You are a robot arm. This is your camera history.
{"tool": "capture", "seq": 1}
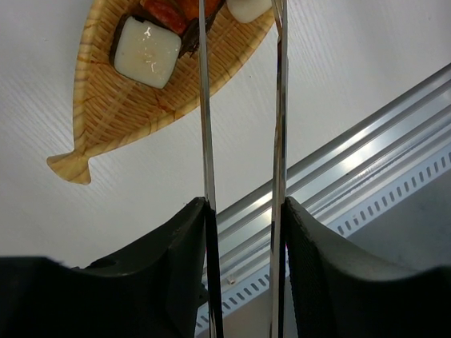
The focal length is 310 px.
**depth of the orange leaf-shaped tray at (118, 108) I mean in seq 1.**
9.7 in.

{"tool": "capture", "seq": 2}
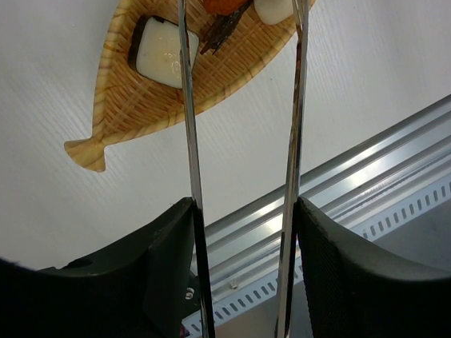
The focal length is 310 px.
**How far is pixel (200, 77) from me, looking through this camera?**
9.9 in.

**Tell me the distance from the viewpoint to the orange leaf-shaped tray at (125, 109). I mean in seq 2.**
9.5 in.

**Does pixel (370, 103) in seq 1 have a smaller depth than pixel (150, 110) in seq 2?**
No.

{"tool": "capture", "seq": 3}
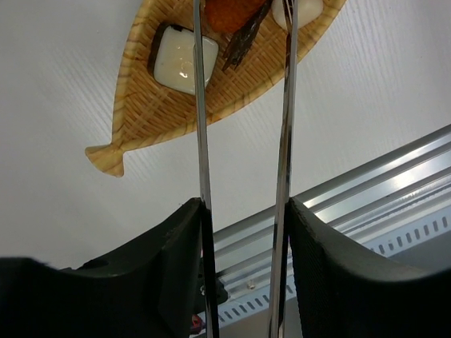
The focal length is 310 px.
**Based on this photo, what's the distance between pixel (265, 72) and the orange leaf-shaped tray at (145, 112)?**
3.8 in.

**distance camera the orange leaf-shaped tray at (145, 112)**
9.6 in.

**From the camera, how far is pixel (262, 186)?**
12.5 in.

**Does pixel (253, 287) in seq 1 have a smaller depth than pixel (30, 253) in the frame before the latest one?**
No.

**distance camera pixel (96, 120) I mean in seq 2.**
8.8 in.

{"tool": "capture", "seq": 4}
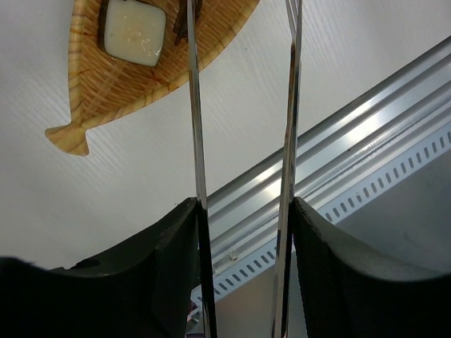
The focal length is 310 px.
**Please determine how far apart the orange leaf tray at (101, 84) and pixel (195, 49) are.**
3.0 in.

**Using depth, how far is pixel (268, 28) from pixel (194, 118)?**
4.1 in.

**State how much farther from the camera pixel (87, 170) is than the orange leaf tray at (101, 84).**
2.4 in.

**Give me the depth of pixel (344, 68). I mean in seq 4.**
12.0 in.

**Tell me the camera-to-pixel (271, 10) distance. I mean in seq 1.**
9.0 in.

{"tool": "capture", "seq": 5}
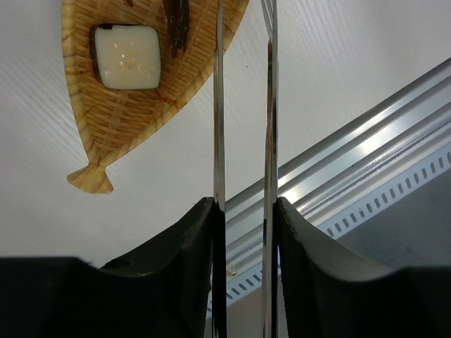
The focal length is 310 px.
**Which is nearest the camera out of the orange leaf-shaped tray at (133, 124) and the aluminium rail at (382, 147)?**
The orange leaf-shaped tray.

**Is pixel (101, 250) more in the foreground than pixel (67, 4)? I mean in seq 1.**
No.

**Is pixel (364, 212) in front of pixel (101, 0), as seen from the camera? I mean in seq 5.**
No.

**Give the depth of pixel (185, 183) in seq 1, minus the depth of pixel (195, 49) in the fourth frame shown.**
2.8 in.

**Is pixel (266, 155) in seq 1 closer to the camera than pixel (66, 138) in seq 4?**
No.

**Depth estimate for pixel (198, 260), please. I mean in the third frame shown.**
5.3 in.

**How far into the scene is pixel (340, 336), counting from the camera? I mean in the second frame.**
3.0 in.

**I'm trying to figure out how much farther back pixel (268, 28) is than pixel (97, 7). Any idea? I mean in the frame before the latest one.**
2.0 in.

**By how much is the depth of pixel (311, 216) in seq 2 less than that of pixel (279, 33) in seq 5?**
5.5 in.

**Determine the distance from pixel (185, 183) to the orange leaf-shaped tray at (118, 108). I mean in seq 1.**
4.0 in.

